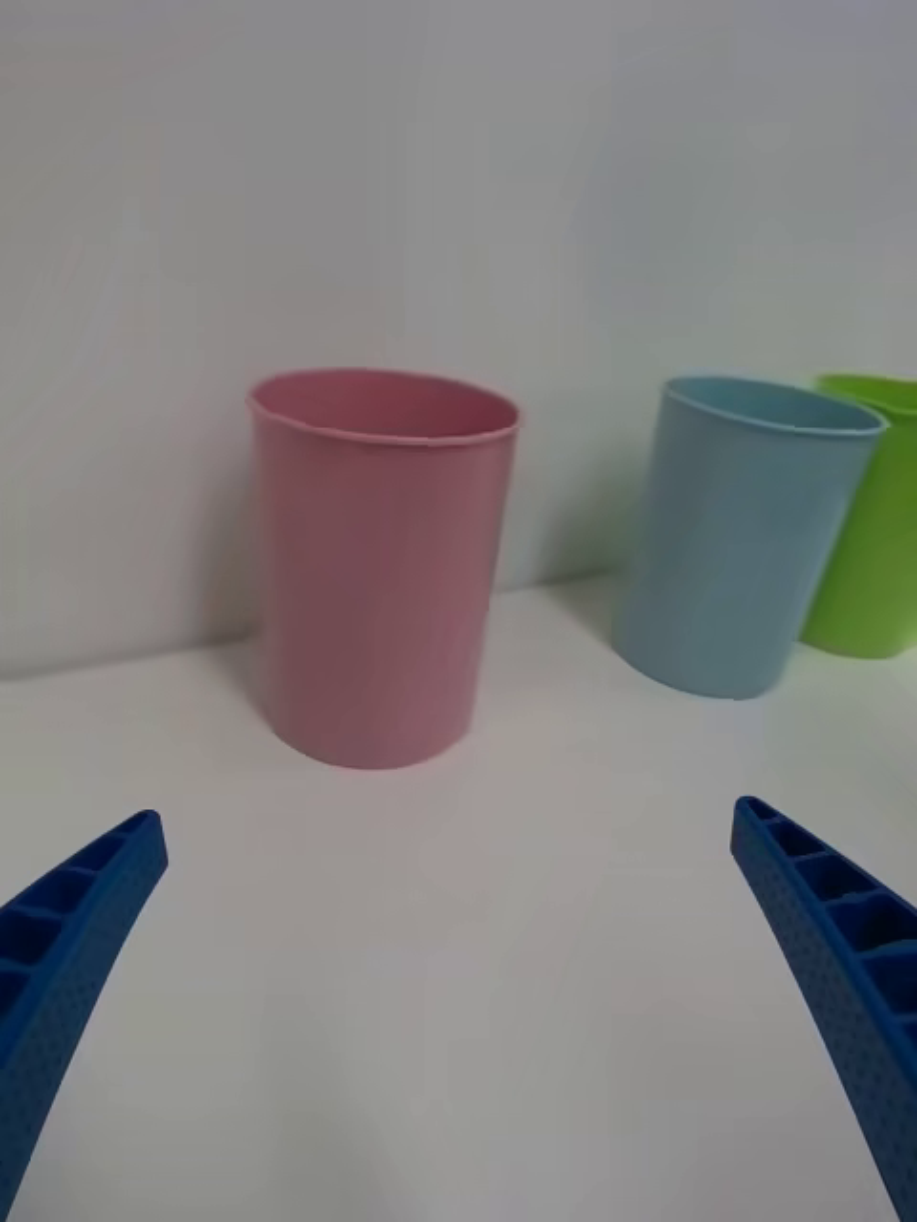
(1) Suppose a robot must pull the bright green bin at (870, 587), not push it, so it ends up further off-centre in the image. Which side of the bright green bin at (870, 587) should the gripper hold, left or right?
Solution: right
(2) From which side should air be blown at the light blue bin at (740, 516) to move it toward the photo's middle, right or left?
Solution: right
